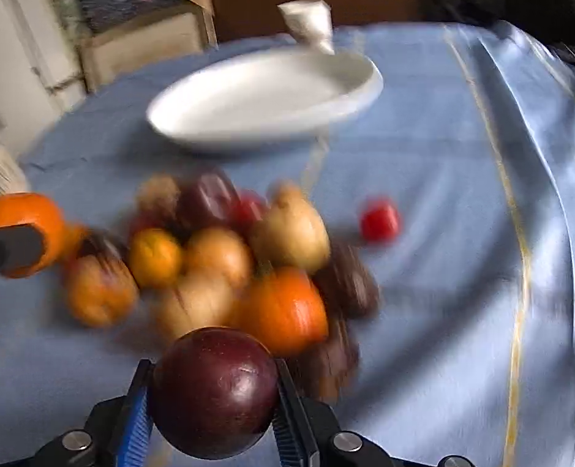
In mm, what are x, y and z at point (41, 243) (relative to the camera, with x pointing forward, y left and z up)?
(135, 103, -2)

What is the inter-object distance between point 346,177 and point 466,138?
129 millimetres

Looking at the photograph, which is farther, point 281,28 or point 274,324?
point 281,28

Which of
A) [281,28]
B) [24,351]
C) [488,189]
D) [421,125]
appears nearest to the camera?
[24,351]

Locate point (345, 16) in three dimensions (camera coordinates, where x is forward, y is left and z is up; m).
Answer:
(1.199, -0.243, 0.783)

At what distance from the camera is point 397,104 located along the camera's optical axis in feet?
1.231

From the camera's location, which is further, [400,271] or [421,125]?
[421,125]

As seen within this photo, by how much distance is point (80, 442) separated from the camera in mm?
64

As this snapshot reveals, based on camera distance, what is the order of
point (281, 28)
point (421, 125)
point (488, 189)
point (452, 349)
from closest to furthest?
point (452, 349)
point (488, 189)
point (421, 125)
point (281, 28)

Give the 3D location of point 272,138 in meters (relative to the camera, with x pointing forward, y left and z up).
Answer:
(0.311, 0.011, 0.080)

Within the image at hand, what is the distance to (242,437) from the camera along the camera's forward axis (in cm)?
9.1

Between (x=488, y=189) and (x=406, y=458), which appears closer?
(x=406, y=458)

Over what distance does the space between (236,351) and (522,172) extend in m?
0.270

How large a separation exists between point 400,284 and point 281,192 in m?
0.097

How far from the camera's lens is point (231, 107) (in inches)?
17.16

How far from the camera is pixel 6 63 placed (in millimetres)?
1116

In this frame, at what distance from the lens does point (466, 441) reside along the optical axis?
0.433 feet

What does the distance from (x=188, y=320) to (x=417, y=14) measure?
4.459 feet

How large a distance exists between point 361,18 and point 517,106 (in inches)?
42.92

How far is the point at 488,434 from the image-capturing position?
0.132 metres

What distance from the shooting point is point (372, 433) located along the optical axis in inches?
5.40

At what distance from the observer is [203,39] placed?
1307mm
